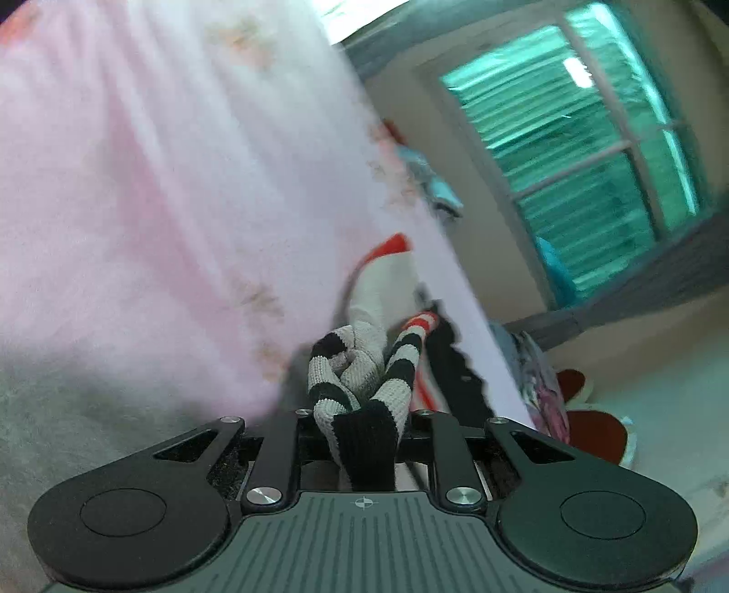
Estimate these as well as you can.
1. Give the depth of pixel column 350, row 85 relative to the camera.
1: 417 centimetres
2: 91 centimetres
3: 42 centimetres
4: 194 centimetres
3: 42 centimetres
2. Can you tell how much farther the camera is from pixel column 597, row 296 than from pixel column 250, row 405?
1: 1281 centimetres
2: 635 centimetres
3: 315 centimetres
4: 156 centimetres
4: 156 centimetres
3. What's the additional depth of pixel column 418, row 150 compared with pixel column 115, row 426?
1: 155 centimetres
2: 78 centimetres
1: 155 centimetres
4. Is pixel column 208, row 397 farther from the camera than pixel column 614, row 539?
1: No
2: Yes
2: Yes
